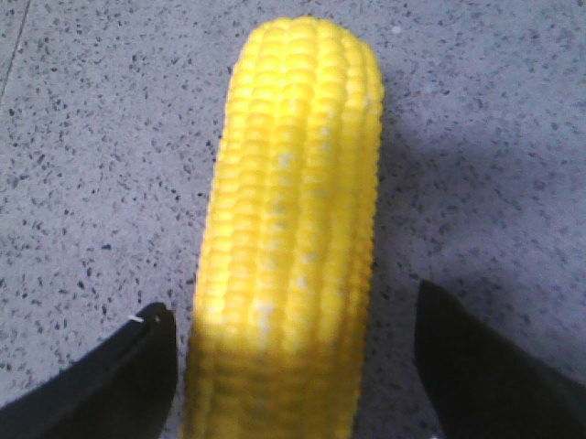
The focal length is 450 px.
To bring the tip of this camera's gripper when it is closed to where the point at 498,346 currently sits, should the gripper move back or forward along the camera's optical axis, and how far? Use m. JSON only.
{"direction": "back", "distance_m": 0.030}

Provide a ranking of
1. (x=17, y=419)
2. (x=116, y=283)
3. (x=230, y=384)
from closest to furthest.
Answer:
(x=17, y=419) → (x=230, y=384) → (x=116, y=283)

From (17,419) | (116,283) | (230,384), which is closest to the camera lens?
(17,419)

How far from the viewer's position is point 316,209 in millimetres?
113

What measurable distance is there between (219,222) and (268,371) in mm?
39

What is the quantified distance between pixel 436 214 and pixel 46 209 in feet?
0.450

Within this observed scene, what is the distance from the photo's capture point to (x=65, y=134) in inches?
6.52

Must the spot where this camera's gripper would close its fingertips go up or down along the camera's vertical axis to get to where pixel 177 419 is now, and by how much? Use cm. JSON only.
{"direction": "down", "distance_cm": 3.4}

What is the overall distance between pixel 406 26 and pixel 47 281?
163 mm

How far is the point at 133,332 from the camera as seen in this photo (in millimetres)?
96

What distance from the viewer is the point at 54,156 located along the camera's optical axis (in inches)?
6.43

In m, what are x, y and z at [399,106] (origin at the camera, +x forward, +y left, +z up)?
(0.173, -0.042, 0.039)

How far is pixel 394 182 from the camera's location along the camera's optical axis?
16.5 cm

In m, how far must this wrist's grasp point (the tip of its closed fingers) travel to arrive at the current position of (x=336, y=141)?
0.050

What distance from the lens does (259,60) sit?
0.127 m

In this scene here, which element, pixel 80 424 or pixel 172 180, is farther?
pixel 172 180

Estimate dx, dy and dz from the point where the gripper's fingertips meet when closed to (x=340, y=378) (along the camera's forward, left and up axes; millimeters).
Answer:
(-9, -9, -8)

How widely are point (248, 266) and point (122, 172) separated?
7.8 centimetres

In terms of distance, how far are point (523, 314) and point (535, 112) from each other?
0.252ft

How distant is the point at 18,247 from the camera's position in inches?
6.09

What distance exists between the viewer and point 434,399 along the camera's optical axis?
0.108 m

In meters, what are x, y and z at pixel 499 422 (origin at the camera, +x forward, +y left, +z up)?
(0.076, -0.035, -0.036)

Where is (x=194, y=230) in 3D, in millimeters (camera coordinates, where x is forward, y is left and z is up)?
(158, 33, -8)

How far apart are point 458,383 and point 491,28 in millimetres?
148

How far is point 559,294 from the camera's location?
0.156 meters

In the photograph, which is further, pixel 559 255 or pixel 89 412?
pixel 559 255

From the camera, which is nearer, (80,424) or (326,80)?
(80,424)
